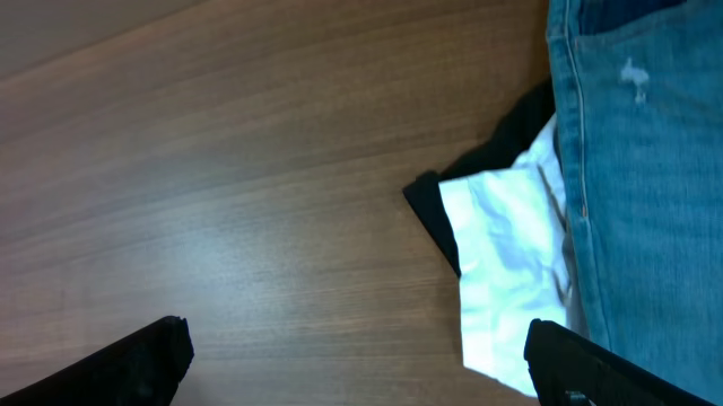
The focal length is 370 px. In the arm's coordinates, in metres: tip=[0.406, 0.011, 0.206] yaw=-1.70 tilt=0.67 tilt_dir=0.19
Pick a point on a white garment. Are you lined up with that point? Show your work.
White garment: pixel (503, 203)
Where the gripper would land, going straight down: (424, 296)
Offset right in the picture ≈ 0.064 m
Offset up in the picture ≈ 0.070 m
Picture right, in the arm's axes = (cos(yaw), sin(yaw)) = (cos(-1.70), sin(-1.70)) = (-0.129, -0.992)
Picture up, in the arm's axes = (-sin(yaw), cos(yaw)) = (0.992, -0.129)
Move = offset right × picture right + offset up × picture up = 0.064 × (-0.129, -0.992) + 0.070 × (0.992, -0.129) = (0.061, -0.073) m
New position = tip + move = (0.406, 0.011) + (0.061, -0.073) = (0.467, -0.062) m
Length of the move = √(0.061² + (-0.073)²) = 0.095 m
Lined up (within 0.02 m)? 0.095 ≥ 0.02, so no
